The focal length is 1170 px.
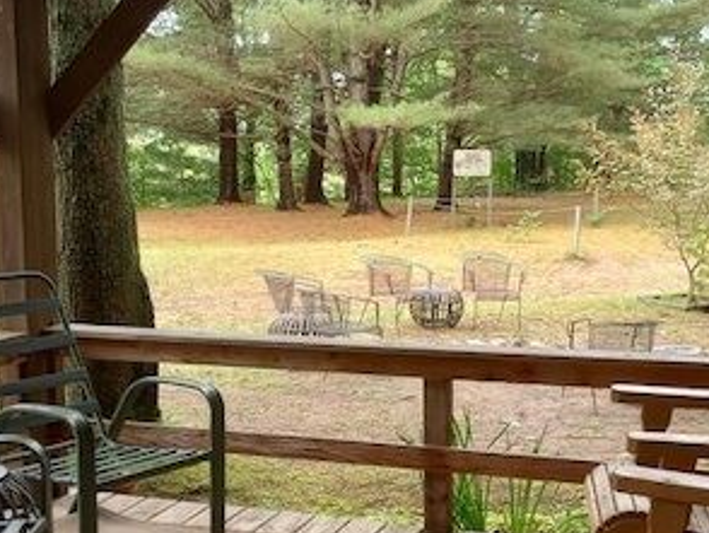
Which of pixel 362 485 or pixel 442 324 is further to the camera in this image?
pixel 442 324

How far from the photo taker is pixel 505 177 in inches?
738

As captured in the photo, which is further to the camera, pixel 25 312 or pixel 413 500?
pixel 413 500

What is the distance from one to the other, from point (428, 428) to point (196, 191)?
14.2 metres

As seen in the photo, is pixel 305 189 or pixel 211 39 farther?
pixel 305 189

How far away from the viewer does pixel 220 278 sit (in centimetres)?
1263

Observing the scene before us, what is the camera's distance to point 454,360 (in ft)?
13.3

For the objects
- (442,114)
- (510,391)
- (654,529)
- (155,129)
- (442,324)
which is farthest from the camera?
(155,129)

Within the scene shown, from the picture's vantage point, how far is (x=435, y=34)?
14.4 m

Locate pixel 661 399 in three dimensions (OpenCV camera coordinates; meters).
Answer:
(0.90, 0.39, 3.43)

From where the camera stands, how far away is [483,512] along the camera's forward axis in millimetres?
5028

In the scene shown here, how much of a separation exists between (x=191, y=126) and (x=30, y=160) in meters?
12.1

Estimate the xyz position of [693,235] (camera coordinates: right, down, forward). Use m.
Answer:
(3.29, -0.29, 11.51)

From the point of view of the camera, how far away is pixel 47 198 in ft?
15.0

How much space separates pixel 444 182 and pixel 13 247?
497 inches

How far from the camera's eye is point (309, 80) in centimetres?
1529

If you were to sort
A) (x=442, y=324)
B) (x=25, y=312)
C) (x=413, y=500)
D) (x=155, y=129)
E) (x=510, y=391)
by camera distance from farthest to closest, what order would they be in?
(x=155, y=129), (x=442, y=324), (x=510, y=391), (x=413, y=500), (x=25, y=312)

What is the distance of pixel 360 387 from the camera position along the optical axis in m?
9.22

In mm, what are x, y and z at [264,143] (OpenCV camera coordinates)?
(-1363, -1829, 17768)

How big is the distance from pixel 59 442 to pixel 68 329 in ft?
1.38

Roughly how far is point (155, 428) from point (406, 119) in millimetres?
9571

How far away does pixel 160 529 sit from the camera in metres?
4.20

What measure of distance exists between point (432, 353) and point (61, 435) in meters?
1.44
